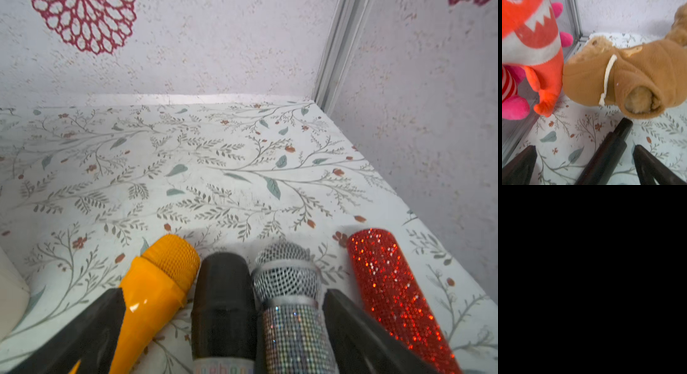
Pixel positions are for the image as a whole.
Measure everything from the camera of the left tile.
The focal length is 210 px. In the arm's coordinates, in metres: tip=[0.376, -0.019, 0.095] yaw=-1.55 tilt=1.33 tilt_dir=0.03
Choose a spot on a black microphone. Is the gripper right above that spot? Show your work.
Black microphone: at (223, 304)
Spot straight below the gripper: (224, 336)
Error right in the picture: about -0.001 m
Error up in the picture: about 0.016 m
Picture right, in the arm's axes = (cos(yaw), sin(yaw)) = (cos(-1.55), sin(-1.55)) = (0.021, -1.000)
Picture up, in the arm's axes = (-sin(yaw), cos(yaw)) = (1.000, 0.021)
Move = error right * picture right + error up * picture up = -0.001 * (0.021, -1.000) + 0.016 * (1.000, 0.021) = (0.016, 0.001) m
Target = tip + move = (0.376, -0.019) + (0.016, 0.001) = (0.392, -0.018) m
Length of the move = sqrt(0.016^2 + 0.001^2) = 0.016 m
Lined up (within 0.02 m)? 0.016 < 0.02, so yes
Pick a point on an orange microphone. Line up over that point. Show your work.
Orange microphone: at (153, 292)
Spot straight below the gripper: (224, 336)
Error right in the picture: about -0.048 m
Error up in the picture: about 0.022 m
Picture right, in the arm's axes = (cos(yaw), sin(yaw)) = (cos(-1.55), sin(-1.55)) = (0.021, -1.000)
Picture up, in the arm's axes = (-sin(yaw), cos(yaw)) = (1.000, 0.021)
Move = error right * picture right + error up * picture up = -0.048 * (0.021, -1.000) + 0.022 * (1.000, 0.021) = (0.021, 0.048) m
Target = tip + move = (0.376, -0.019) + (0.021, 0.048) = (0.397, 0.029) m
Length of the move = sqrt(0.021^2 + 0.048^2) = 0.052 m
Lined up before moving (within 0.02 m)? 0.052 >= 0.02, so no
